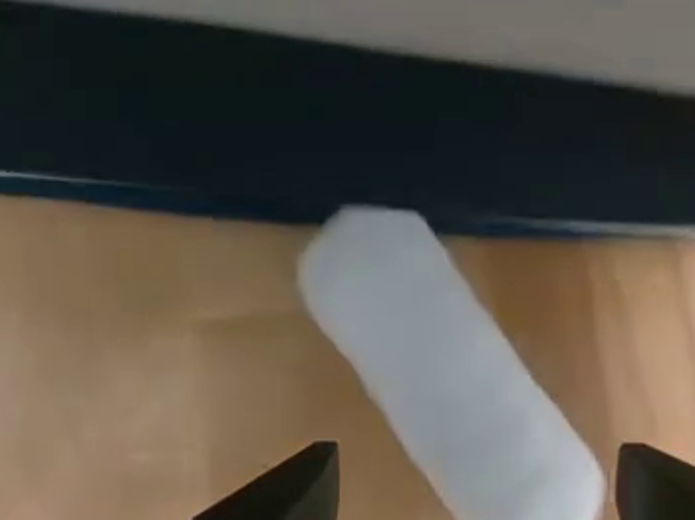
1. Gripper-to-white roll at 362,268 alignment offset, please.
0.025 m to the left; 0.025 m up
2. How far is the white roll at 362,268 in front of your fingers, counting only the gripper's forward direction?
approximately 0.038 m
